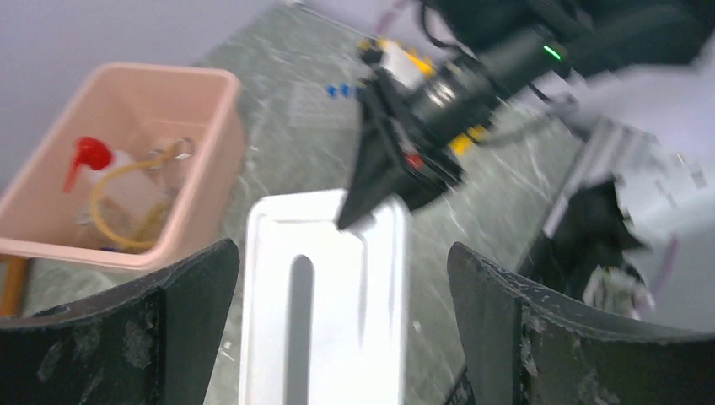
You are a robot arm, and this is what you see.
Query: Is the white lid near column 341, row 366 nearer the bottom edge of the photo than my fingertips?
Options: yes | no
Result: yes
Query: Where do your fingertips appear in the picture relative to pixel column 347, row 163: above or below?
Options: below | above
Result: below
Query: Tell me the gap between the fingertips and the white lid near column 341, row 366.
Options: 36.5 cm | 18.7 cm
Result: 18.7 cm
